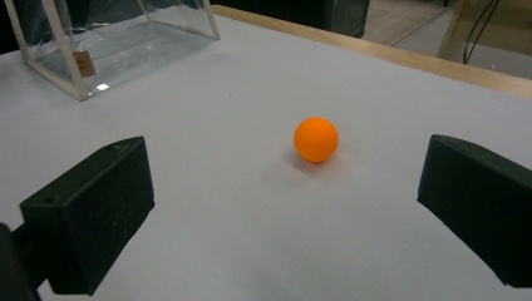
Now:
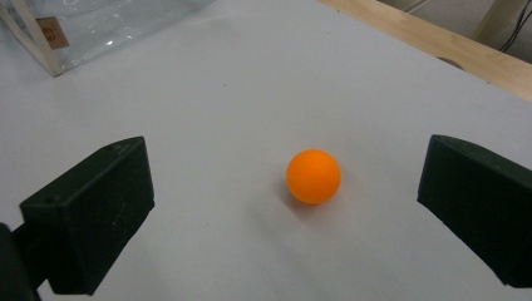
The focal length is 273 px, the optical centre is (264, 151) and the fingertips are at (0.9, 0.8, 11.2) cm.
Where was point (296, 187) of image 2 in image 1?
[303, 145]
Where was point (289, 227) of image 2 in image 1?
[298, 183]
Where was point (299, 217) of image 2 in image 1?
[307, 175]
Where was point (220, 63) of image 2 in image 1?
[223, 81]
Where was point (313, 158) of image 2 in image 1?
[314, 122]
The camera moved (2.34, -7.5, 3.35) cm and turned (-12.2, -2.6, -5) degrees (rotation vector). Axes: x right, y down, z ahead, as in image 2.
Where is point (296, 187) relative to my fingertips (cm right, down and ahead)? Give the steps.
Same point in image 1: (303, 145)
Lens distortion: small
Without the rotation = (303, 145) rotated by (12.2, 2.6, 5) degrees = (320, 90)
Shift in y = 90 - 187 = -97 px
Pixels from centre = 90 - 151 = -61 px
Depth = (focal length * move down - pixels from centre * move ahead) / shift = (273 * (-7.5) - (-61) * 3.35) / (-97) = (-2047.5 - (-204.35)) / (-97) = -1843.15 / (-97) = 19.0 cm
Right of the camera = (x - centre x) * depth / focal length = (296 - 264) * 19.0 / 273 = 2.2 cm
Down from the camera = (y - centre y) * depth / focal length = (187 - 151) * 19.0 / 273 = 2.5 cm
From the fingertips = (right, down, depth) - fingertips = (2.2, 2.5, 19.0) - (0.9, 0.8, 11.2) = (1.3, 1.7, 7.8) cm
Between the fingers? no
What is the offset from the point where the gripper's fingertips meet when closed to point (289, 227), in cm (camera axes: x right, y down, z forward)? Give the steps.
Same point in image 1: (298, 183)
Lens distortion: small
Without the rotation = (298, 183) rotated by (12.2, 2.6, 5) degrees = (310, 128)
Shift in y = 128 - 227 = -99 px
Pixels from centre = 128 - 151 = -23 px
Depth = (focal length * move down - pixels from centre * move ahead) / shift = (273 * (-7.5) - (-23) * 3.35) / (-99) = (-2047.5 - (-77.05)) / (-99) = -1970.45 / (-99) = 19.9 cm
Right of the camera = (x - centre x) * depth / focal length = (289 - 264) * 19.9 / 273 = 1.8 cm
Down from the camera = (y - centre y) * depth / focal length = (227 - 151) * 19.9 / 273 = 5.5 cm
From the fingertips = (right, down, depth) - fingertips = (1.8, 5.5, 19.9) - (0.9, 0.8, 11.2) = (0.9, 4.7, 8.7) cm
Between the fingers? no
